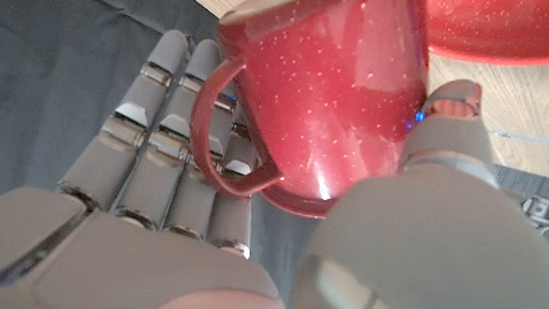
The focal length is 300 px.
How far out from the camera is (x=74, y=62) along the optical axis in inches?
16.73

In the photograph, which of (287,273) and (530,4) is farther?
(287,273)

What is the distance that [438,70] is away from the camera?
0.447 metres

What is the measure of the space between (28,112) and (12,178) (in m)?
0.103

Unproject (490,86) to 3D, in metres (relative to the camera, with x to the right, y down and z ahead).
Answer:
(0.264, -0.078, 0.435)

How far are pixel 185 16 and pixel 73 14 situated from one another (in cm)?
18.6

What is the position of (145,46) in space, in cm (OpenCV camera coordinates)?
(-22.5, -17.4, 48.8)

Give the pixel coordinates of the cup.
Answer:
[328,75]

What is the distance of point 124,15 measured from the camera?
45.5 cm

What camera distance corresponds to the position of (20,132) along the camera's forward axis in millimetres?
400

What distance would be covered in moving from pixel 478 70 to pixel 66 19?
0.559 m

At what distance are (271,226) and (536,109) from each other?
53.1 cm

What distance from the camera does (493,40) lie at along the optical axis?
27.0 cm

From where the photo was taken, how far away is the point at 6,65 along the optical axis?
37.0 cm

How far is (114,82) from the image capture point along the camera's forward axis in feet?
1.541

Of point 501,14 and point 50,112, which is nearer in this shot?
point 501,14

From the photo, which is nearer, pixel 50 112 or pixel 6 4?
pixel 6 4

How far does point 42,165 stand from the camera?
1.410ft
